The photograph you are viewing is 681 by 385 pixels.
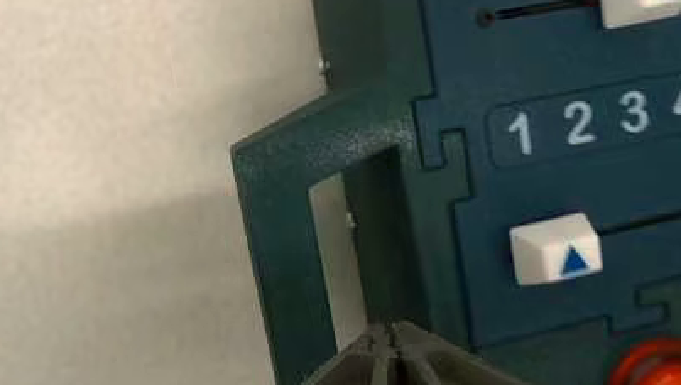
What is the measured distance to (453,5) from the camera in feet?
0.534

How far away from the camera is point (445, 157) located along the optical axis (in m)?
0.166

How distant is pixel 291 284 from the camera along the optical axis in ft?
0.532

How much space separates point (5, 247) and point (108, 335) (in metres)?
0.045

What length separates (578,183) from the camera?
17.4 cm

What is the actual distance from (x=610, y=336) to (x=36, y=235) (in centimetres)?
18.0

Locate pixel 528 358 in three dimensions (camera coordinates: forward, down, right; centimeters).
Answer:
(17.7, 4.1, 4.6)

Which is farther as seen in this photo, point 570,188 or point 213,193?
point 213,193

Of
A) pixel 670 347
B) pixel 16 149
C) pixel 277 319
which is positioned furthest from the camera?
pixel 16 149

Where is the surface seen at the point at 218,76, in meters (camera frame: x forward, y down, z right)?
(0.248, -0.039, -0.041)

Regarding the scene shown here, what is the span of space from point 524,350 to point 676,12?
8.6 centimetres

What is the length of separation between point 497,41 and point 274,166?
5.7 cm

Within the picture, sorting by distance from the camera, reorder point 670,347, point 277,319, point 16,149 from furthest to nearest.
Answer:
point 16,149, point 670,347, point 277,319

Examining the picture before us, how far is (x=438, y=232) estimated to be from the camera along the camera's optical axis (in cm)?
16.8

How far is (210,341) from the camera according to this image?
0.258 metres

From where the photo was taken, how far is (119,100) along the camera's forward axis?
24.3 cm

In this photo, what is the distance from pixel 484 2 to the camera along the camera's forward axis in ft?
0.539

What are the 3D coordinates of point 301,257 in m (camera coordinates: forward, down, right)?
(0.161, 0.015, -0.008)

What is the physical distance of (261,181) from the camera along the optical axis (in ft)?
0.520

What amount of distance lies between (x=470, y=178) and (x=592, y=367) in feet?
0.194

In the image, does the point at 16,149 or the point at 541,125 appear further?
the point at 16,149

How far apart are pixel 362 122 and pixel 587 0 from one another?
0.196 ft

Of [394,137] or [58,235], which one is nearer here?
[394,137]
